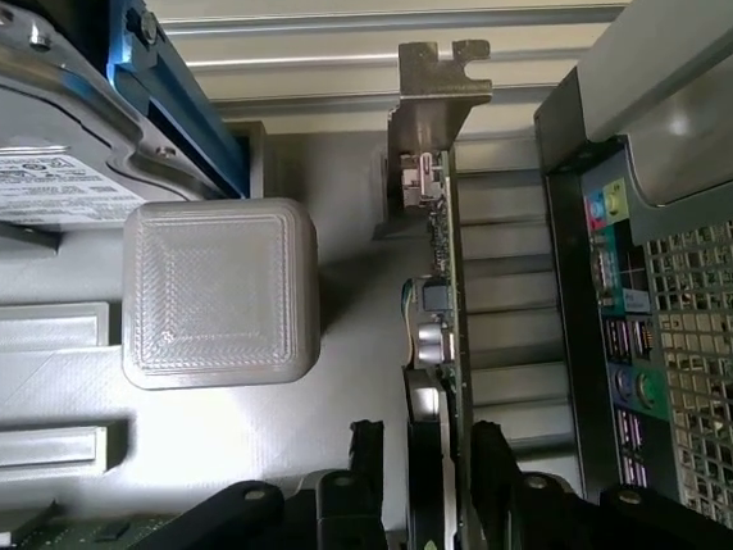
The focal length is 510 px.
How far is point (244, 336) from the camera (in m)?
0.073
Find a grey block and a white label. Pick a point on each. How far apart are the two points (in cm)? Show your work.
Grey block: at (218, 294), depth ≈ 7.4 cm
White label: at (42, 180), depth ≈ 13.5 cm
Offset across the image ≈ 7.3 cm
Depth offset = 13.5 − 7.4 = 6.1 cm
Straight-line distance = √(offset across the image² + depth offset²) = √(7.3² + 6.1²) = 9.5 cm
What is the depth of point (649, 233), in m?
0.170
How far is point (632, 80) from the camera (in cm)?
14.9
